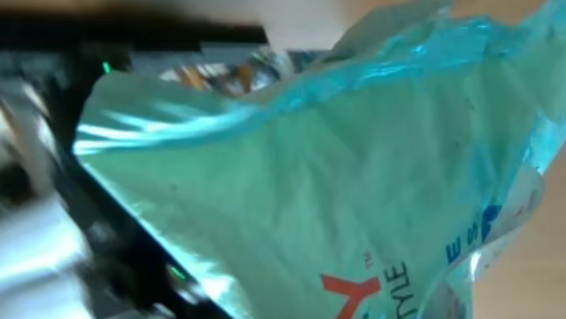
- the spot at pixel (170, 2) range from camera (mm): 422
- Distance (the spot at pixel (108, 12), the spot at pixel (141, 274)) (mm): 193
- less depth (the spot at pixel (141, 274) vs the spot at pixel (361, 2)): spot at pixel (141, 274)
